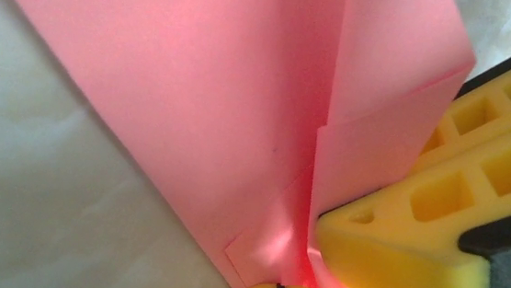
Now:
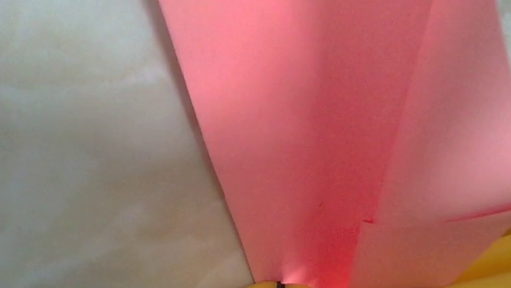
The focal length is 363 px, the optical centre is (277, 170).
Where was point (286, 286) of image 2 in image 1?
on the gripper
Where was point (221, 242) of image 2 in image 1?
[115, 251]
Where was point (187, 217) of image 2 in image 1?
[52, 236]
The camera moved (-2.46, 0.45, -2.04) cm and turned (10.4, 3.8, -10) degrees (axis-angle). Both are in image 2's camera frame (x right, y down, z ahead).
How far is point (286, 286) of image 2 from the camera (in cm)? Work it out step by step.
In image 1: it moves with the camera, so can't triangulate
Depth by eye ≈ 8.7 cm
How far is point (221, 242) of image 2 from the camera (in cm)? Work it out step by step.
In image 1: (115, 251)
Lens distortion: small
Corrected for the turn = (115, 251) rotated by (-10.4, -3.8, 10) degrees = (57, 293)
Shift in x = 57 - 221 = -164 px
Pixels from centre = 57 - 277 = -220 px
Depth = (focal length · move right - pixels from centre · move ahead) / shift = (363 · (-2.46) - (-220) · (-2.04)) / (-164) = (-892.98 - 448.8) / (-164) = -1341.78 / (-164) = 8.2 cm
